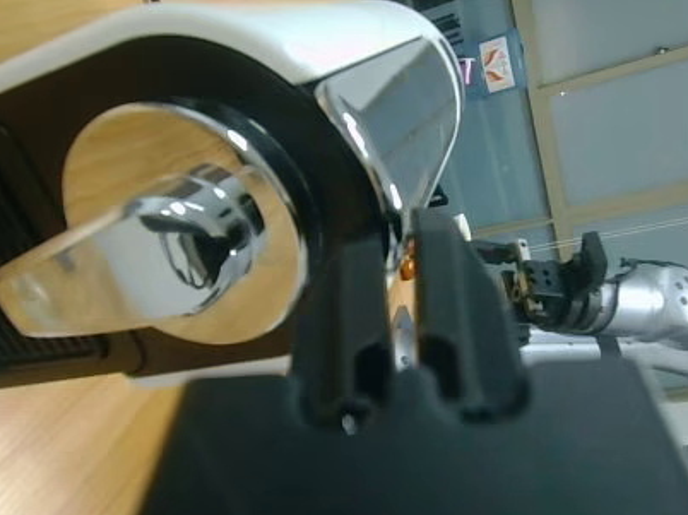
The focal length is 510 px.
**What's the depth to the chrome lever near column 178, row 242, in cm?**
11.0 cm

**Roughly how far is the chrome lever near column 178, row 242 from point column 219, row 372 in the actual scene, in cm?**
6.4 cm

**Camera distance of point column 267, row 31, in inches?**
4.4 in

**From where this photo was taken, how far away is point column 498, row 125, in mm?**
2430 mm

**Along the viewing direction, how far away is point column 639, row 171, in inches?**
92.1 in

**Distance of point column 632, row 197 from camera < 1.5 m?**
no

